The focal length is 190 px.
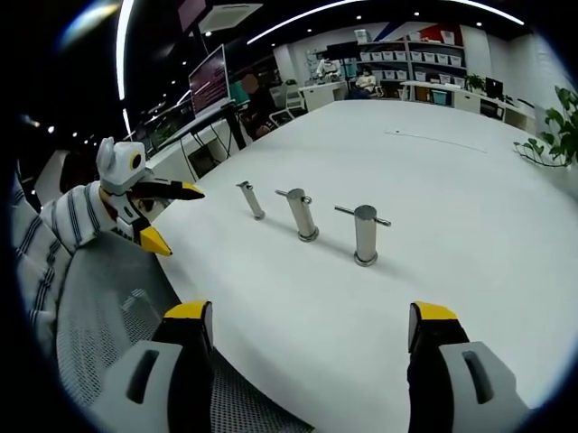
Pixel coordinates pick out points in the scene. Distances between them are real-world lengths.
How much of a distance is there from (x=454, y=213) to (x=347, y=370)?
0.230 m

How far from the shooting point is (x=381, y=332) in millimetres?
133

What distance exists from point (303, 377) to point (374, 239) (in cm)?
14.0

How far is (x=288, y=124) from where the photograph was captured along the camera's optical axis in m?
0.744

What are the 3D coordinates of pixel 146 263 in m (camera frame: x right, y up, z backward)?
(-0.303, -0.084, -0.278)

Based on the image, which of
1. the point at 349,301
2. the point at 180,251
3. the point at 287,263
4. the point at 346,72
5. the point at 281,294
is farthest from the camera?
the point at 346,72

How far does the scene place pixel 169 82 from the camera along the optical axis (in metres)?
3.221

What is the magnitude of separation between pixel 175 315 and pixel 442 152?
481 mm

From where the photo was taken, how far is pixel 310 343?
5.64 inches

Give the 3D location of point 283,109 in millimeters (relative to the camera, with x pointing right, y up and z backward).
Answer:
(-226, 1400, -2100)

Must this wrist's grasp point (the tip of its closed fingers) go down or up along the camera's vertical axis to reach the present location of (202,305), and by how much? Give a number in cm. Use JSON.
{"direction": "up", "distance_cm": 2.2}

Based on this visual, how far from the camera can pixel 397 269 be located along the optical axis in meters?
0.173

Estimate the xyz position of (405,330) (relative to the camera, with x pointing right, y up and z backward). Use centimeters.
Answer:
(9.0, -9.4, -12.7)

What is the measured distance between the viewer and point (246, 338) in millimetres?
157

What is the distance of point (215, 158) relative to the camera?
215.5 cm

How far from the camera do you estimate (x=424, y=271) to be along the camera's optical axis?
0.161m

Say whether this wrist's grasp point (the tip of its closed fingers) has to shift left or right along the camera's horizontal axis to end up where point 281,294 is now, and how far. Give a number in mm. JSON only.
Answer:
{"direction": "left", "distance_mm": 25}

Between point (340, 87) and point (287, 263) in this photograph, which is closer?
point (287, 263)

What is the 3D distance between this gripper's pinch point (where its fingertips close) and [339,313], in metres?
0.050

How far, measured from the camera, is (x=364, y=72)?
340.3 cm

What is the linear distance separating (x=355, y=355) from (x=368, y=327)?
0.091 ft

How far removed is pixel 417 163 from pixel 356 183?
139 mm

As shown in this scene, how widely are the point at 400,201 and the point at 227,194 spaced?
334mm

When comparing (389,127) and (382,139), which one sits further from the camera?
(389,127)

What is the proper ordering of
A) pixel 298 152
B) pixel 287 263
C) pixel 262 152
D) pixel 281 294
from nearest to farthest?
1. pixel 281 294
2. pixel 287 263
3. pixel 298 152
4. pixel 262 152

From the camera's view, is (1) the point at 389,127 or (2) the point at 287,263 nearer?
(2) the point at 287,263

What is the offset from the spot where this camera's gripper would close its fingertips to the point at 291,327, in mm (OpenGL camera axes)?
(-13, -38, -33)
